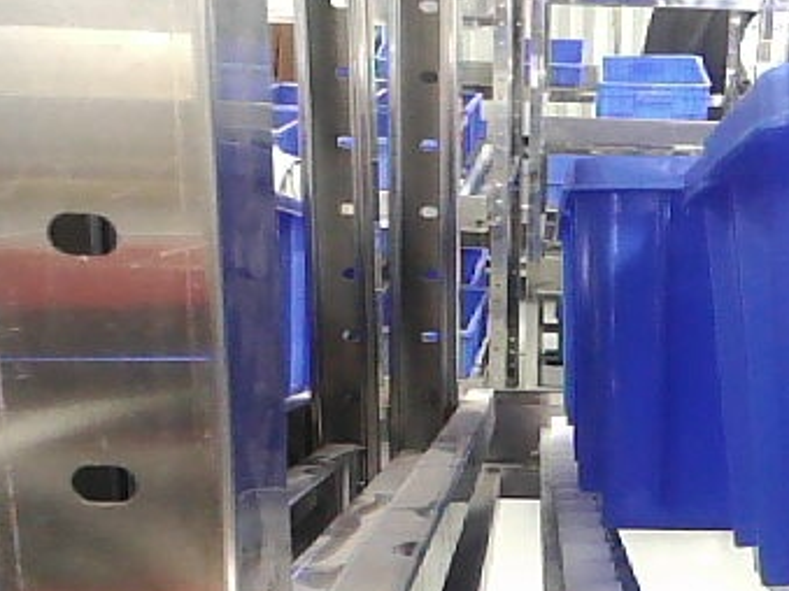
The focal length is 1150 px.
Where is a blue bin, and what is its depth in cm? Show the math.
Location: (636, 310)
Endpoints: (625, 157), (653, 526)
Span in pixels = √((653 − 625)² + (526 − 157)²) = 370 px
Physical span ≈ 17.6 cm
Depth = focal length × physical span ÷ span in pixels = 1150 × 17.6 ÷ 370 = 54.7 cm
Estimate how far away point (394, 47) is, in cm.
88.3
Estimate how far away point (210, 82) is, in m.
0.220
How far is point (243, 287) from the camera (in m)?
0.240
